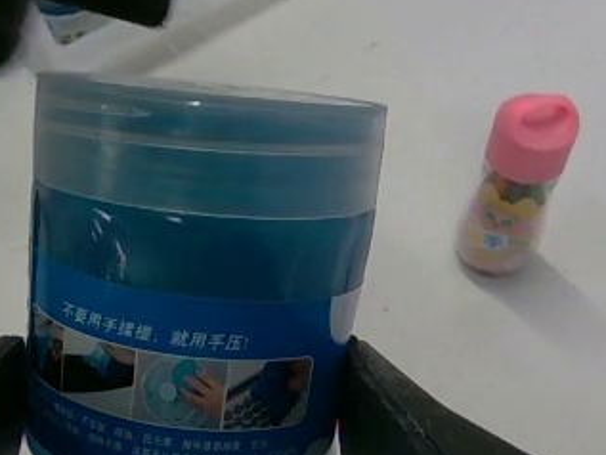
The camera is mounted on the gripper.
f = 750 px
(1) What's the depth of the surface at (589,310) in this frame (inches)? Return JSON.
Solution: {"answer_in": 19}
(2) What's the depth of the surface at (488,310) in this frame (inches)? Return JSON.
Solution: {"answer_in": 19}
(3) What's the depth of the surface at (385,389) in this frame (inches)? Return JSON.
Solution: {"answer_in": 5}
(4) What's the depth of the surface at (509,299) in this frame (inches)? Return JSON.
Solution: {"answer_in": 19}
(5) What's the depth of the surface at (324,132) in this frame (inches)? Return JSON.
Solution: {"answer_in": 5}
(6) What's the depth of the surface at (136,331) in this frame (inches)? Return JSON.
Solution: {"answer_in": 5}
